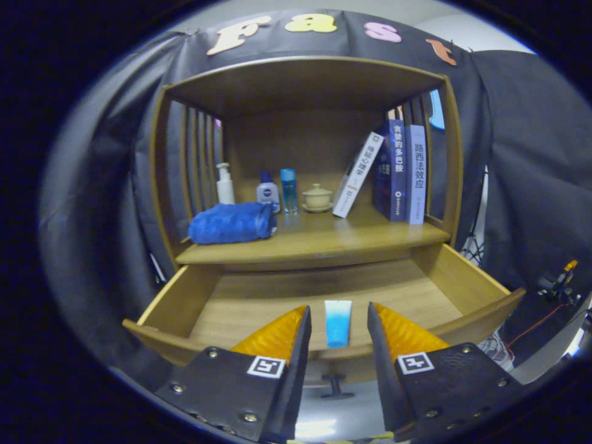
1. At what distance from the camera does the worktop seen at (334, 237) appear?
about 365 millimeters
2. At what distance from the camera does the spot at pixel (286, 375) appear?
about 61 millimeters
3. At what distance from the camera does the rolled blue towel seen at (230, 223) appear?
about 379 millimeters
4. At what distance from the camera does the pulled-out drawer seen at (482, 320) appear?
about 125 millimeters
